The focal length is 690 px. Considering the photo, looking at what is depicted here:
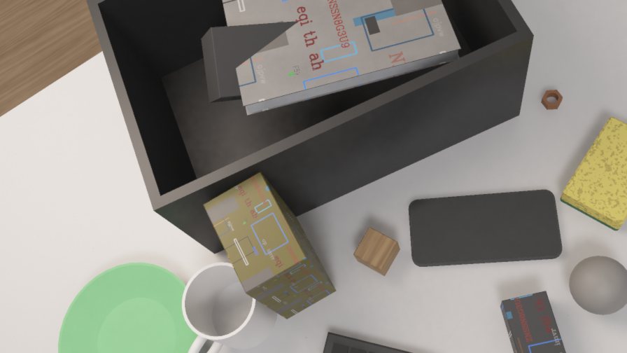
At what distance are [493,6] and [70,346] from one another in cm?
57.6

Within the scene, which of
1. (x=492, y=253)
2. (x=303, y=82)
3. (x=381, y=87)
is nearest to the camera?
(x=303, y=82)

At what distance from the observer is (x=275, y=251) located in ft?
2.003

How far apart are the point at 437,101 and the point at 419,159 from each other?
0.124 meters

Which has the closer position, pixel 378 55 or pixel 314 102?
pixel 378 55

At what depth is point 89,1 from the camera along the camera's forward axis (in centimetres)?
73.2

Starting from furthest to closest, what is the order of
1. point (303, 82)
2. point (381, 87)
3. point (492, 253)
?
point (381, 87) > point (492, 253) > point (303, 82)

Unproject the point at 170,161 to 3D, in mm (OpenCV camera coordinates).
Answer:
(-153, -16, 732)

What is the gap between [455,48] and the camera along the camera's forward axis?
0.656 metres

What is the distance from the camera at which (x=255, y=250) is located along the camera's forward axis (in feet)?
2.016

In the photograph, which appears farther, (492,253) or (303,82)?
(492,253)

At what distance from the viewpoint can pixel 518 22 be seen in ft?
2.042

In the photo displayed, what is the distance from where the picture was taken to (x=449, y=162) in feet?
2.524

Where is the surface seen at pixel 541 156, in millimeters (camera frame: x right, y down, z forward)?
(249, -22, 750)

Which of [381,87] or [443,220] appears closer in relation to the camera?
[443,220]

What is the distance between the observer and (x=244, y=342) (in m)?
0.707

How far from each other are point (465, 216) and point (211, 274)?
0.276 m

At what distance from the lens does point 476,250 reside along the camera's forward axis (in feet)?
2.368

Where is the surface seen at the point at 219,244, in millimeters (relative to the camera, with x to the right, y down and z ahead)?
(-105, 75, 767)

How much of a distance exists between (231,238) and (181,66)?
335 mm

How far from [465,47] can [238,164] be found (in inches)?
13.29

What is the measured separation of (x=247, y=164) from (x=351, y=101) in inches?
9.04

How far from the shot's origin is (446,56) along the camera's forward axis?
66.4cm
